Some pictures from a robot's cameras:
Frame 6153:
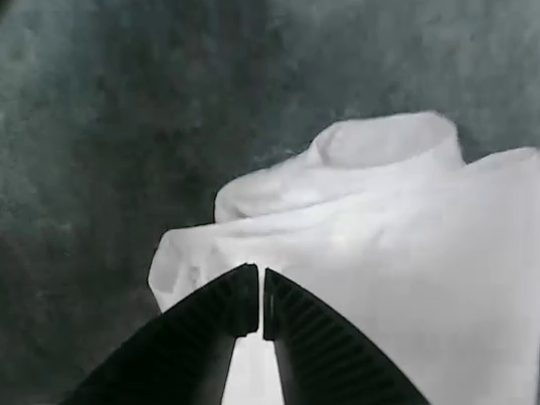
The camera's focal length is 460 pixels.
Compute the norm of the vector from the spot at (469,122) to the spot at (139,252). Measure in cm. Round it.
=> The vector from the spot at (469,122) to the spot at (139,252) has a length of 16 cm.
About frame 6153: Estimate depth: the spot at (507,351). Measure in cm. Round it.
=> In camera coordinates, the spot at (507,351) has a depth of 20 cm.
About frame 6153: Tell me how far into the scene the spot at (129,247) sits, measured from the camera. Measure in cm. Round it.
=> The camera sees the spot at (129,247) at a depth of 20 cm.
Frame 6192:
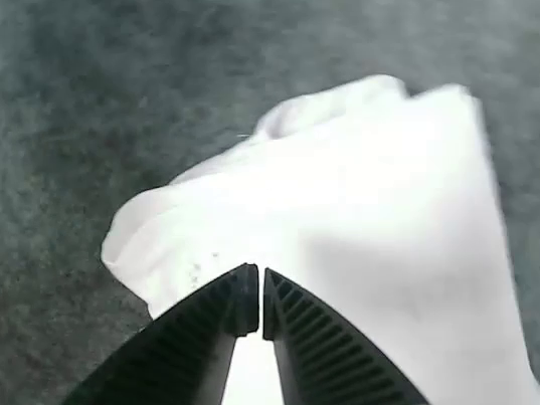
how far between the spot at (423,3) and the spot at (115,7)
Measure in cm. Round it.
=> The 3D distance between the spot at (423,3) and the spot at (115,7) comes to 12 cm.
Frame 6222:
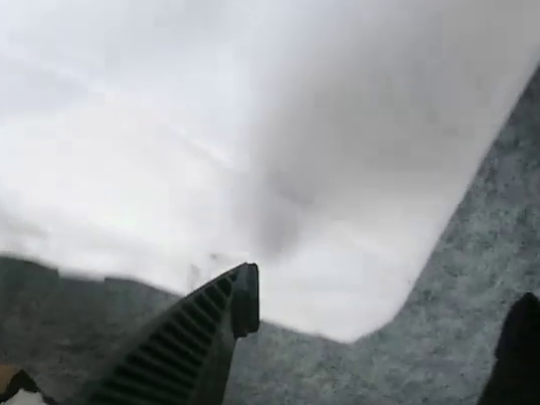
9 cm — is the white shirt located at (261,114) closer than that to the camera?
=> no
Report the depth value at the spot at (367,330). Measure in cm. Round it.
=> The spot at (367,330) sits 20 cm from the camera.
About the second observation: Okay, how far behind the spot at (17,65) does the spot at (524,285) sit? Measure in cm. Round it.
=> The distance from the camera to the spot at (524,285) minus the distance to the spot at (17,65) comes out to 3 cm.
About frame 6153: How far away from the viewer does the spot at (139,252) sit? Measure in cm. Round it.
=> The spot at (139,252) sits 20 cm from the camera.
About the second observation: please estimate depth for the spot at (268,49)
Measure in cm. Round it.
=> The camera depth at the spot at (268,49) is 19 cm.
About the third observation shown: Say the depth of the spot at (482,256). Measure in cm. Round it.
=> The image puts the spot at (482,256) at a depth of 18 cm.
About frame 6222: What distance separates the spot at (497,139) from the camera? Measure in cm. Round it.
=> The spot at (497,139) sits 15 cm from the camera.
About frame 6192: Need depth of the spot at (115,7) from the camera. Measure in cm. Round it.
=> The spot at (115,7) is at a depth of 18 cm.
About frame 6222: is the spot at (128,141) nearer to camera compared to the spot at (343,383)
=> yes
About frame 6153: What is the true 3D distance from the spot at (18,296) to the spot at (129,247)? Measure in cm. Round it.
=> A string stretched from the spot at (18,296) to the spot at (129,247) would measure 5 cm.
